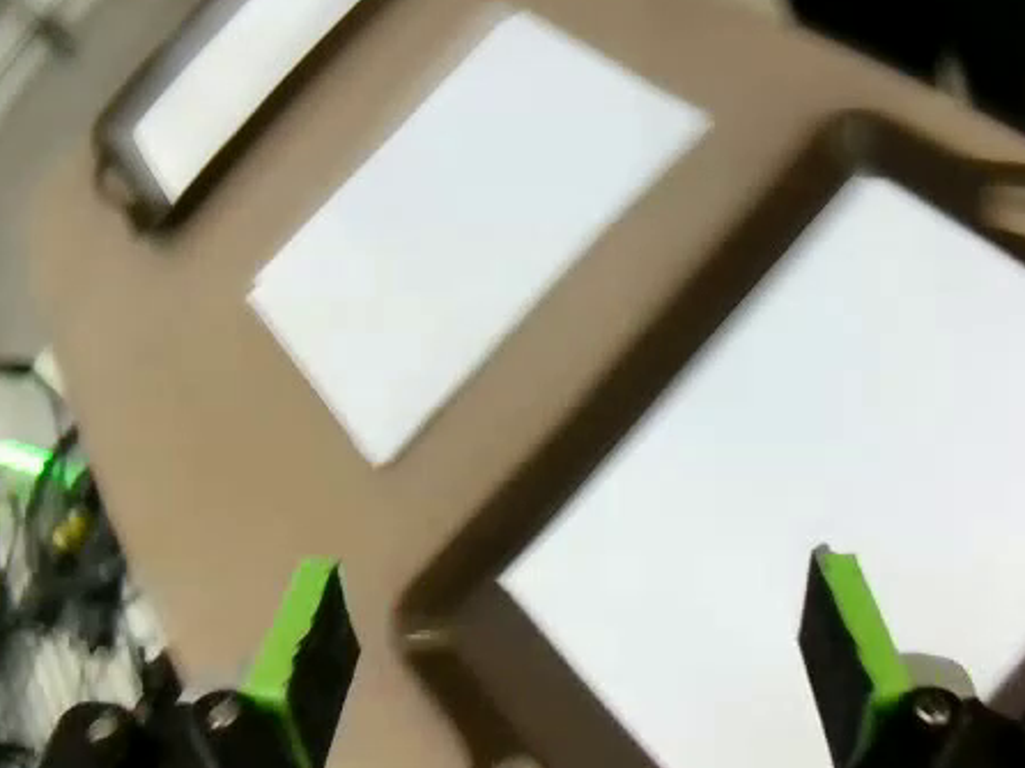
length the paper @ x=538, y=141 please
Give it in cm. No need to be exact. Don't use digits.
thirty centimetres
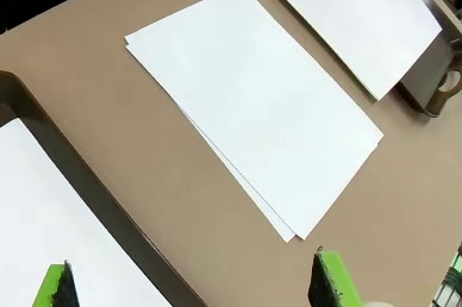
length the white sheet @ x=281, y=120 please
Give it in cm. No need to be exact. Don't use digits.
thirty centimetres
